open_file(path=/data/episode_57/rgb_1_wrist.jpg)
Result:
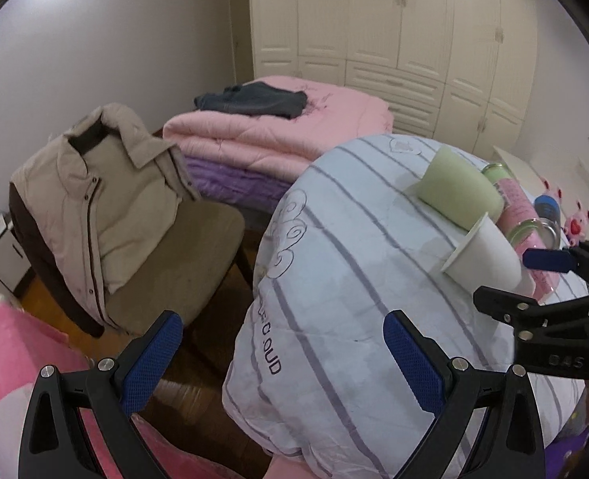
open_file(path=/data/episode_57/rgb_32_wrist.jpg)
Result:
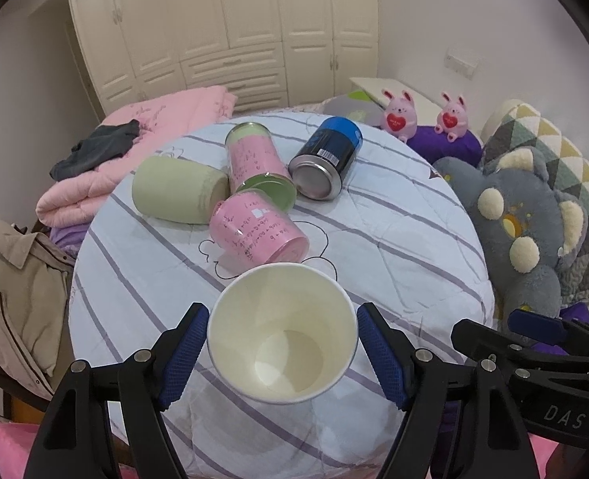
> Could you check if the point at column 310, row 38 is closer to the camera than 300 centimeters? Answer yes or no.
yes
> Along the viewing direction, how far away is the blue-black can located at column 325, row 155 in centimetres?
24.5 centimeters
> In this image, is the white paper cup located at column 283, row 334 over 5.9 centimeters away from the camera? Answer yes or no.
yes
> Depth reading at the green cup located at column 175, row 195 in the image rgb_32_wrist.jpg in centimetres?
23.4 centimeters
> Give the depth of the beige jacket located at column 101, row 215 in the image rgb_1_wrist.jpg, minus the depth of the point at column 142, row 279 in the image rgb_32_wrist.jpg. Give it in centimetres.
24.6 centimeters
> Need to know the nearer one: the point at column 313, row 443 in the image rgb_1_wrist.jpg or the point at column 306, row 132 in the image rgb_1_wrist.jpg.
the point at column 313, row 443 in the image rgb_1_wrist.jpg
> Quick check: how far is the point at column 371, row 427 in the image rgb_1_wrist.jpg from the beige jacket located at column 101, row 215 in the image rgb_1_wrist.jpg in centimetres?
66.9 centimeters
